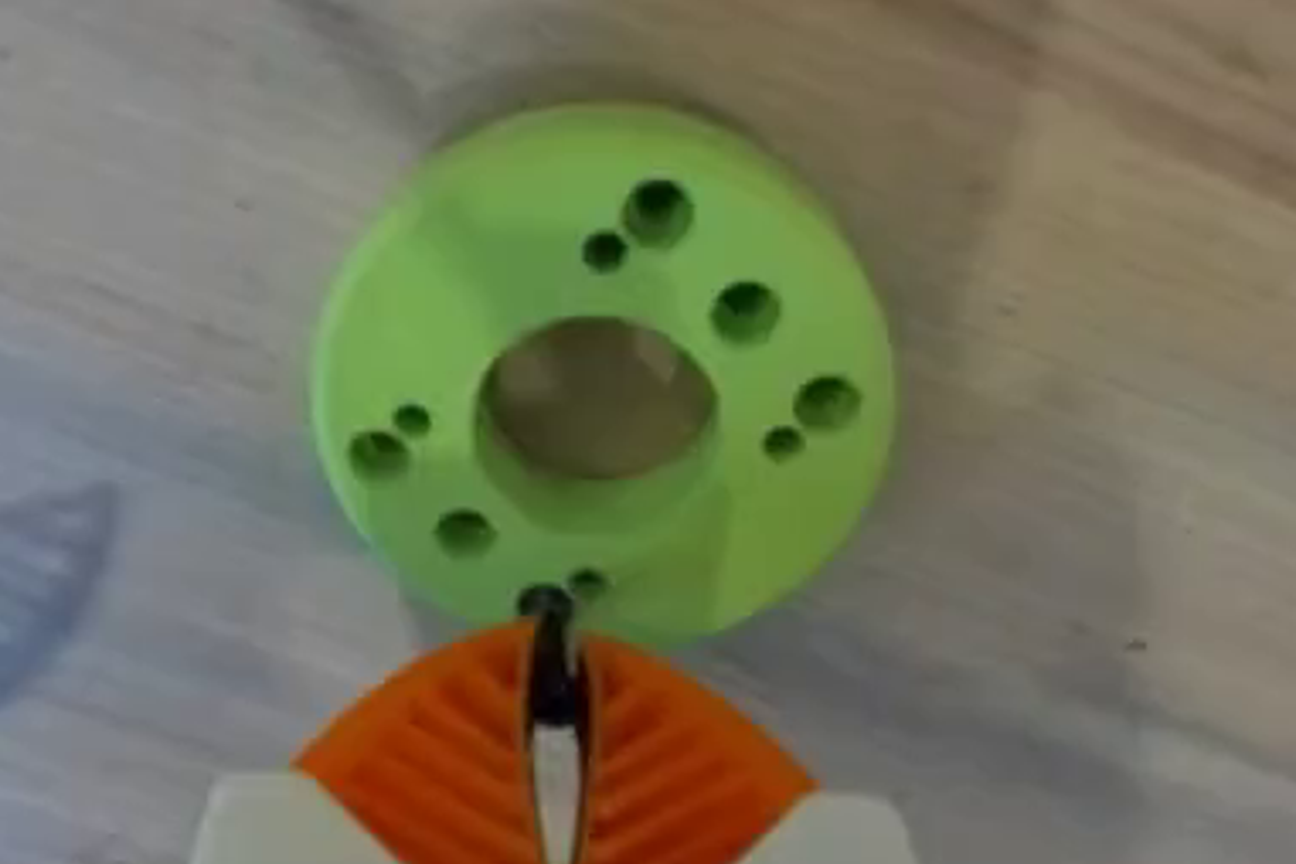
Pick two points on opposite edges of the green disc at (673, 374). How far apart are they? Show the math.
Actual size ≈ 8.5 cm
Edges: (314, 374), (889, 374)
Apparent size = 889 − 314 = 575 px
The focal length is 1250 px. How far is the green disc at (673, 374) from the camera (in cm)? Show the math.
Depth = focal length × actual size / apparent size = 1250 × 8.5 / 575 = 18.5 cm
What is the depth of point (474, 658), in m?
0.185
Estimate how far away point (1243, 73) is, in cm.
17.0
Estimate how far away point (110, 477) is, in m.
0.225
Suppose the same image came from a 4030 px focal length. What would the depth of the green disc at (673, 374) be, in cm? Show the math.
Depth = focal length × actual size / apparent size = 4030 × 8.5 / 575 = 59.6 cm
